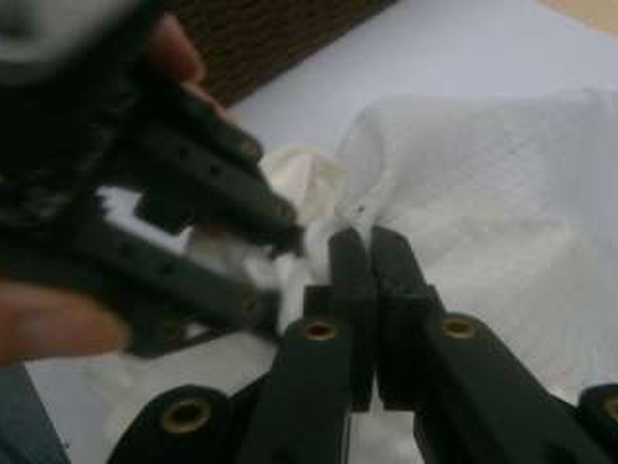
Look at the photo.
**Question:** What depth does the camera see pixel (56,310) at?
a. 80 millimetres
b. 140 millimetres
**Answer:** a.

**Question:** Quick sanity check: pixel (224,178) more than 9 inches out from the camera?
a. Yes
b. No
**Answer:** b.

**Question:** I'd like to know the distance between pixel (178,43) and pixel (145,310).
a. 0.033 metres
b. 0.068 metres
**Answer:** b.

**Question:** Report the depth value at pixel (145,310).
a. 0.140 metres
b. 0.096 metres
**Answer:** b.

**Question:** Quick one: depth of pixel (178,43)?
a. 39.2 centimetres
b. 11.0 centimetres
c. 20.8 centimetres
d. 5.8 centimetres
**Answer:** b.

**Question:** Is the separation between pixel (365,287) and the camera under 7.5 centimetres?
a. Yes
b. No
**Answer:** b.

